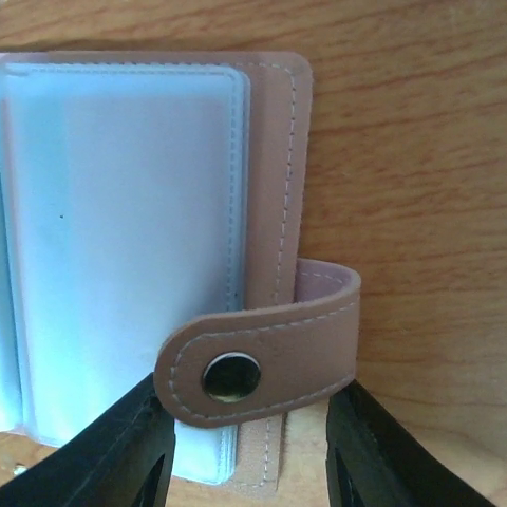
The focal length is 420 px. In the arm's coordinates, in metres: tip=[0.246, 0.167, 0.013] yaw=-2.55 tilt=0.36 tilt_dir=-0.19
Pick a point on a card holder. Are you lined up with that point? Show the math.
Card holder: pixel (134, 180)
Going straight down, the gripper lands at: (262, 380)
Offset right in the picture ≈ -0.024 m
Offset up in the picture ≈ 0.049 m
Picture right, in the arm's axes = (cos(yaw), sin(yaw)) = (cos(-2.55), sin(-2.55)) = (-0.830, -0.558)
Picture up, in the arm's axes = (-sin(yaw), cos(yaw)) = (0.558, -0.830)
Move = offset right × picture right + offset up × picture up = -0.024 × (-0.830, -0.558) + 0.049 × (0.558, -0.830) = (0.047, -0.027) m
Goal = tip + move = (0.246, 0.167) + (0.047, -0.027) = (0.293, 0.140) m
Distance to move = √(0.047² + (-0.027)²) = 0.054 m
Lined up (within 0.02 m)? 0.054 ≥ 0.02, so no
